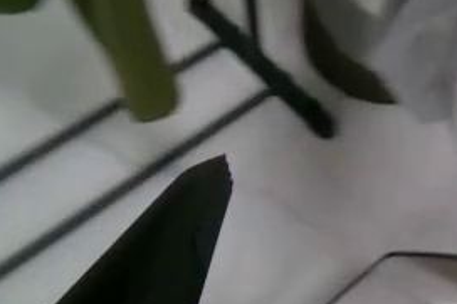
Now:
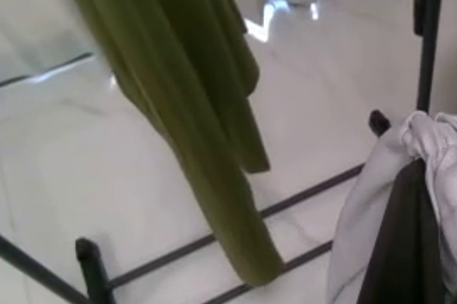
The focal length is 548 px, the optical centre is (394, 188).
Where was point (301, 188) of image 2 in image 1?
[109, 100]
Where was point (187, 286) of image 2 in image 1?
out of view
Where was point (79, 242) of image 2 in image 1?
out of view
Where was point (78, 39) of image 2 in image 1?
out of view
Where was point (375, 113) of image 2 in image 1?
out of view
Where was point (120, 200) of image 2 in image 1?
out of view
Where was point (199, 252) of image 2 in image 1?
out of view
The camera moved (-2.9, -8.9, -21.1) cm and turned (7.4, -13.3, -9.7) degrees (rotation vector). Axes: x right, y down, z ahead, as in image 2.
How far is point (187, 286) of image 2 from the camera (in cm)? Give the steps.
Match in image 1: out of view, so can't triangulate
Depth: about 113.7 cm
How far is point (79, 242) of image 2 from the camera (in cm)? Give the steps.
Match in image 1: out of view, so can't triangulate
Depth: about 114.2 cm
